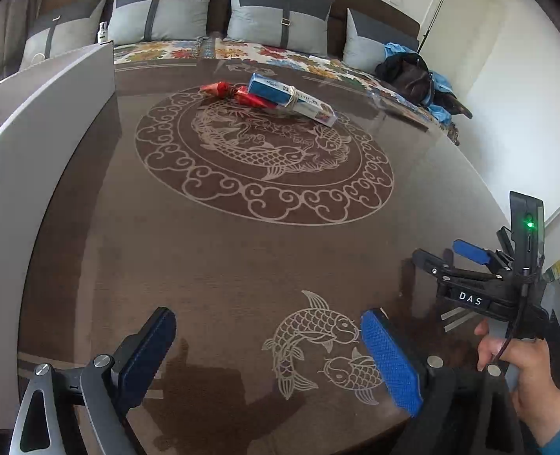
Query: Which of the spot at (265, 301) and the red packet at (232, 93) is the camera farther from?
A. the spot at (265, 301)
B. the red packet at (232, 93)
Result: B
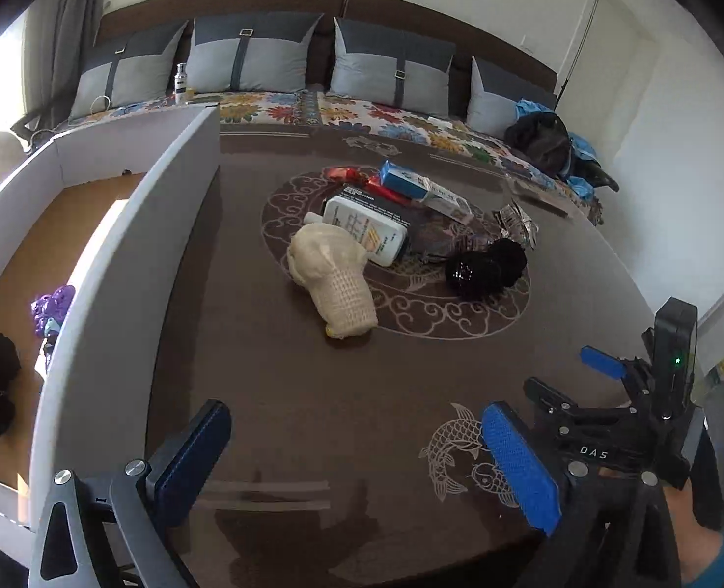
Query: Which of the blue carton at (425, 185) and the brown table at (361, 394) is the camera farther from?
A. the blue carton
B. the brown table
Result: A
